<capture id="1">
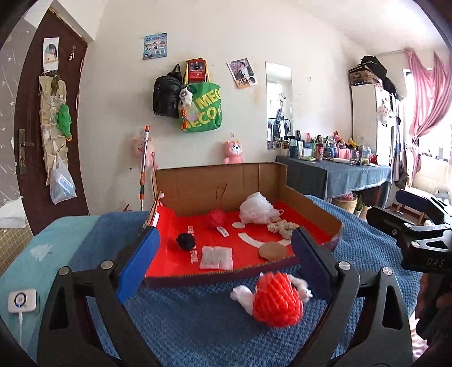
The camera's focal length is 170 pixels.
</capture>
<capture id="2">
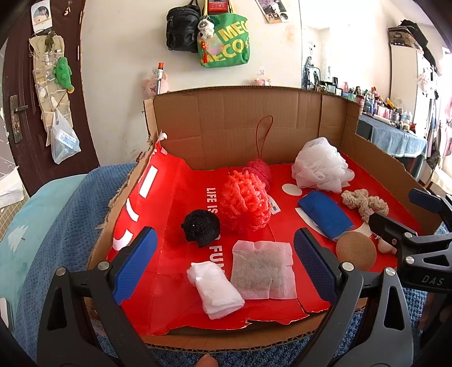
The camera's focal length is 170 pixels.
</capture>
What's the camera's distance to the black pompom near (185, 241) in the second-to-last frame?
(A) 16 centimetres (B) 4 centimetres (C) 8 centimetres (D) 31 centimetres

D

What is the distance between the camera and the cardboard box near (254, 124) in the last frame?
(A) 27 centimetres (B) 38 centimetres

A

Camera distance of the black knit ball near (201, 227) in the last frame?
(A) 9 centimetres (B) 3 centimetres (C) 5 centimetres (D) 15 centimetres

D

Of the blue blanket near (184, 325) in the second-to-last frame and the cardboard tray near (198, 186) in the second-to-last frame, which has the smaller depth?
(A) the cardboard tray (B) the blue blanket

B

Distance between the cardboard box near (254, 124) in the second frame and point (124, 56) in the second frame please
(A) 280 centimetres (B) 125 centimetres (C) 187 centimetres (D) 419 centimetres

B

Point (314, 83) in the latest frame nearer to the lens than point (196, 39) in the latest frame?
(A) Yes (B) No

B

